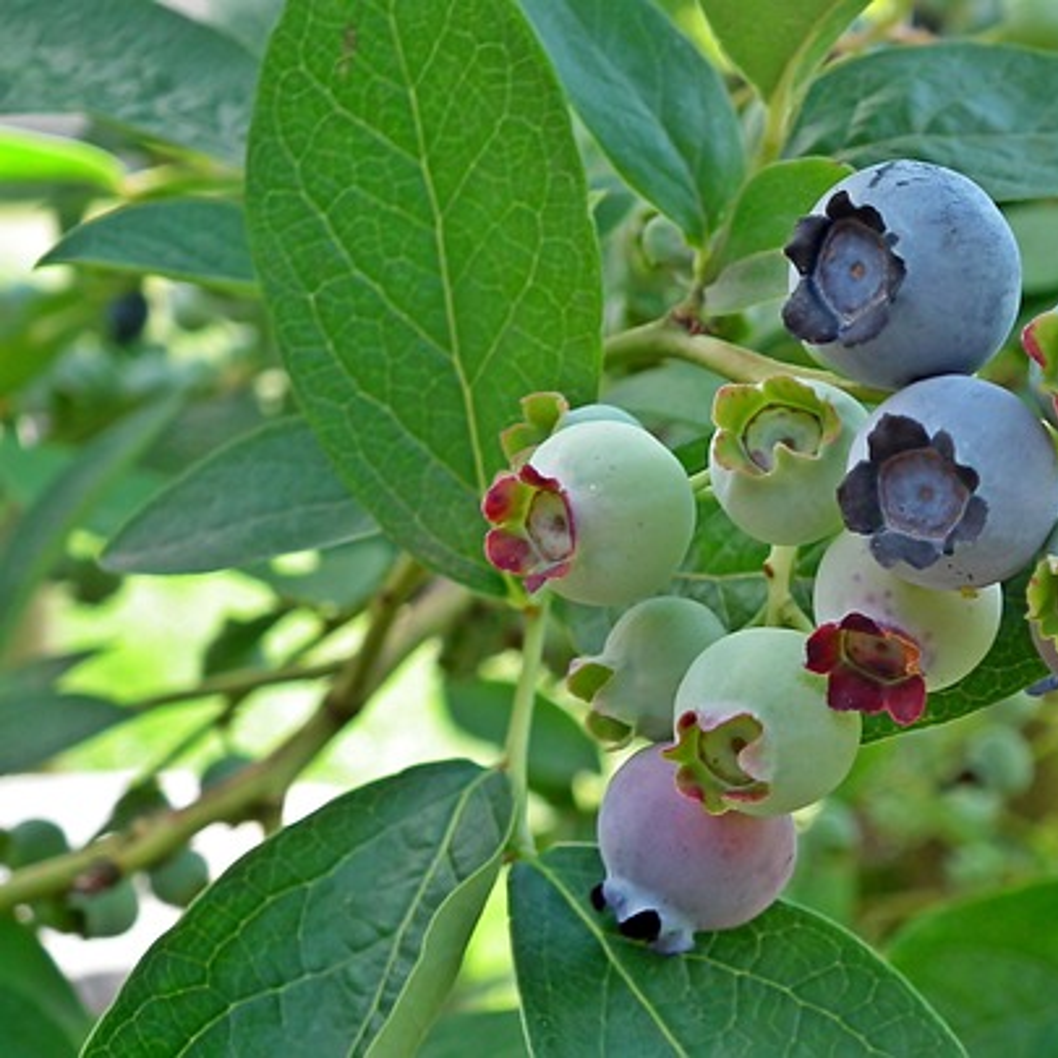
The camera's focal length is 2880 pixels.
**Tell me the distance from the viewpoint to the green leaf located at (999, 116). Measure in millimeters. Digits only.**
209

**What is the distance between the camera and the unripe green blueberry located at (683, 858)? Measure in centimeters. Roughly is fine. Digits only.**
17

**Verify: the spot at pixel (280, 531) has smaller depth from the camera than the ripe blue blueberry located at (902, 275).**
no

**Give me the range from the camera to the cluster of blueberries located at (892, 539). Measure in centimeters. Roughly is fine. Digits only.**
16

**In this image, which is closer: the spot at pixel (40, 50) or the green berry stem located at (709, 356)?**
green berry stem located at (709, 356)

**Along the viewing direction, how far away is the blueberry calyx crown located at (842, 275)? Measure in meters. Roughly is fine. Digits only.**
0.16

